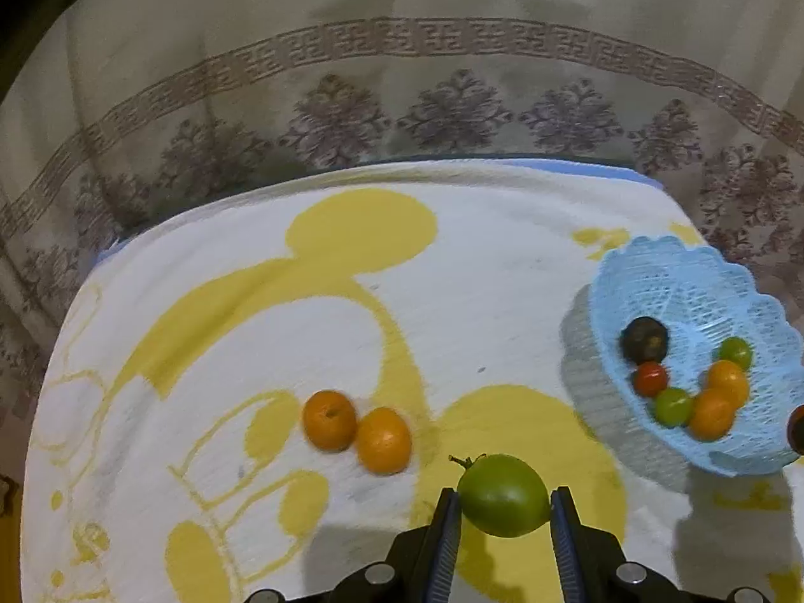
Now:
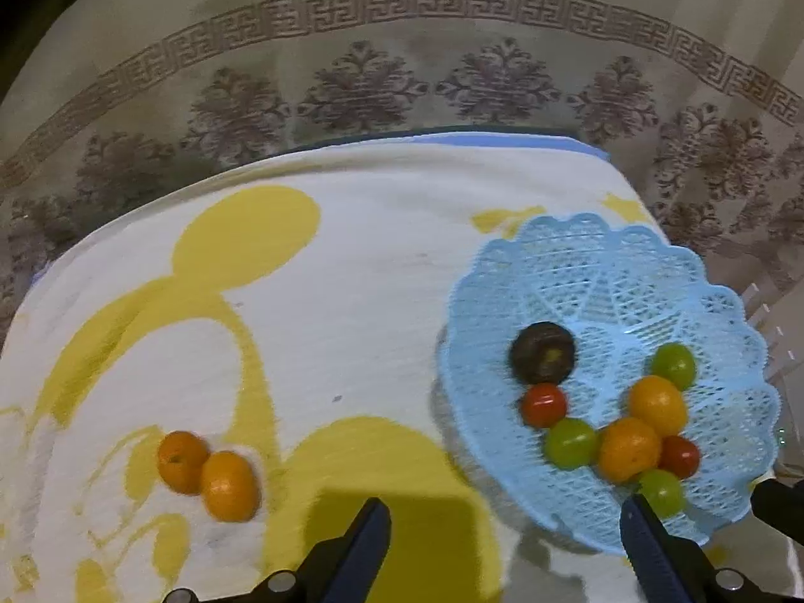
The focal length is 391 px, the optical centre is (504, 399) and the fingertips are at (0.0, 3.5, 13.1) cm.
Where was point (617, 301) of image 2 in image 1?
[689, 306]
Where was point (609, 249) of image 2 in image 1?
[684, 264]
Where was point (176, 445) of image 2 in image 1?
[331, 400]
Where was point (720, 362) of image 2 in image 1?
[768, 354]
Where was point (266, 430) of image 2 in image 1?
[415, 394]
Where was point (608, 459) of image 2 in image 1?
[700, 418]
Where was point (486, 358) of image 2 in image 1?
[606, 342]
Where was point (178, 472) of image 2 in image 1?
[331, 426]
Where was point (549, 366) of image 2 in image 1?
[652, 349]
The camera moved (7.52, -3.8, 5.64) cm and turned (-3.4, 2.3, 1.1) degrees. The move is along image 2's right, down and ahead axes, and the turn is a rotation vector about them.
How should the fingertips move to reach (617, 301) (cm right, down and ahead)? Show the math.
In image 1: (689, 306)
Lens distortion: too large to triangulate
Estimated depth ~ 27.3 cm
Right of the camera ~ 8.3 cm
Down from the camera ~ -7.2 cm
From the fingertips = (right, down, depth) - fingertips = (8.3, -7.2, 27.3) - (0.0, 3.5, 13.1) = (8.3, -10.7, 14.2) cm
Between the fingers? no
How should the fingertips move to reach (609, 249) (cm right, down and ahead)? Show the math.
In image 1: (684, 264)
Lens distortion: too large to triangulate
Estimated depth ~ 25.8 cm
Right of the camera ~ 7.5 cm
Down from the camera ~ -10.7 cm
From the fingertips = (right, down, depth) - fingertips = (7.5, -10.7, 25.8) - (0.0, 3.5, 13.1) = (7.5, -14.2, 12.7) cm
Between the fingers? no
